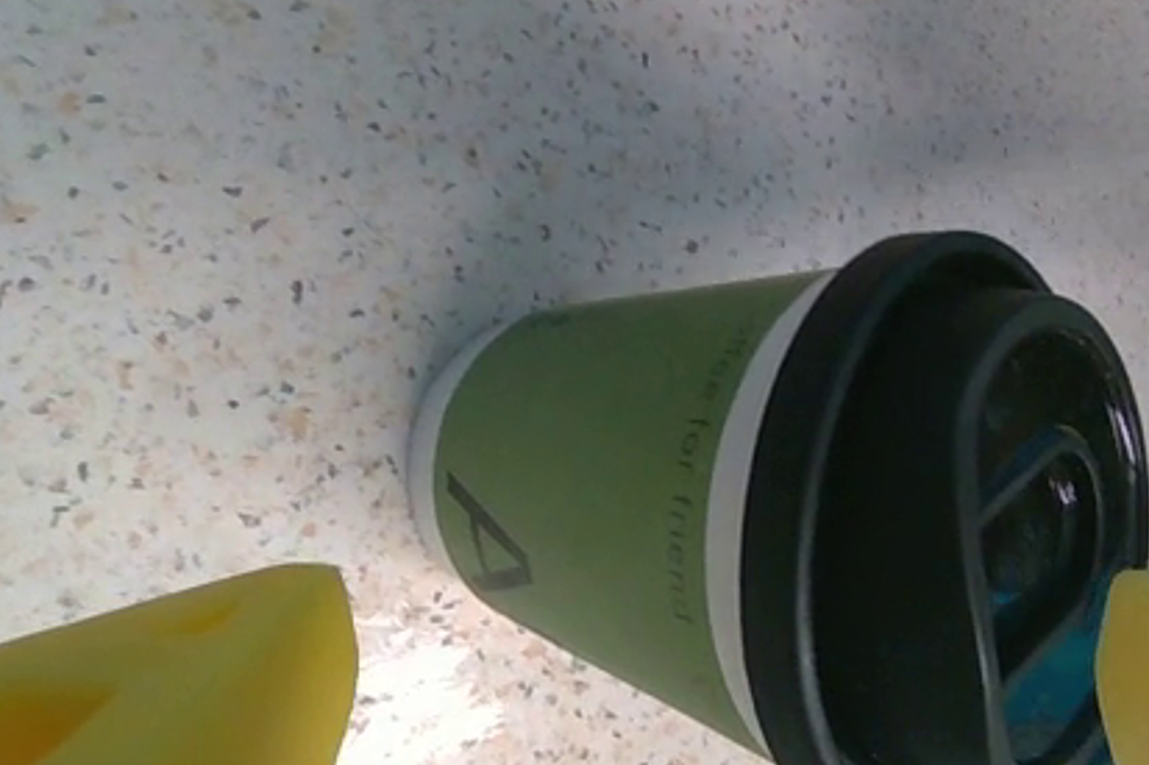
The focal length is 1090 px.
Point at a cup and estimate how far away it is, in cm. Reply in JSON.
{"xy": [830, 510], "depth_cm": 13.3}
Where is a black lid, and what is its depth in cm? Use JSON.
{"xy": [947, 502], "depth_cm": 12.8}
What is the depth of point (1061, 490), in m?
0.16
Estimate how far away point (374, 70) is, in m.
0.21
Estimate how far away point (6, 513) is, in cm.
16.6
